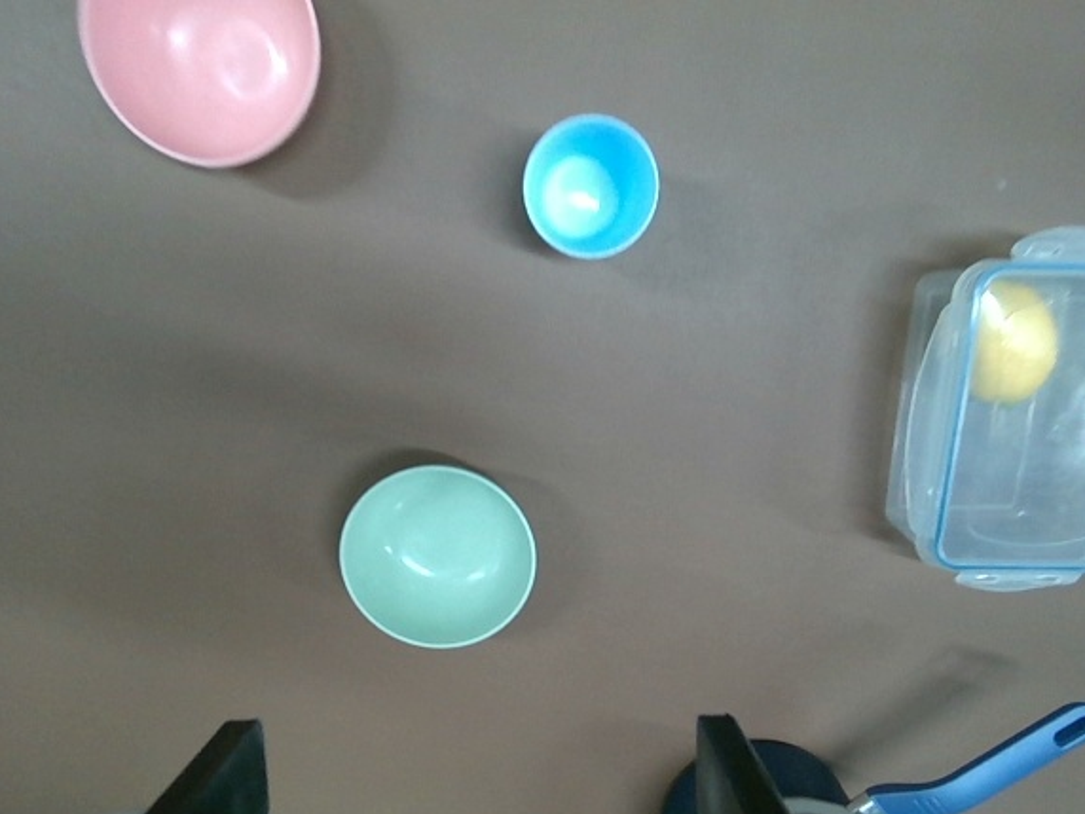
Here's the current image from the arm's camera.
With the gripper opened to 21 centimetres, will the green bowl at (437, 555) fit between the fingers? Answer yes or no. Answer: Yes
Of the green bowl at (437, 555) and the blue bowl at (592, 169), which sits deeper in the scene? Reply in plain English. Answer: Of the pair the green bowl at (437, 555) and the blue bowl at (592, 169), the one farther out is the green bowl.
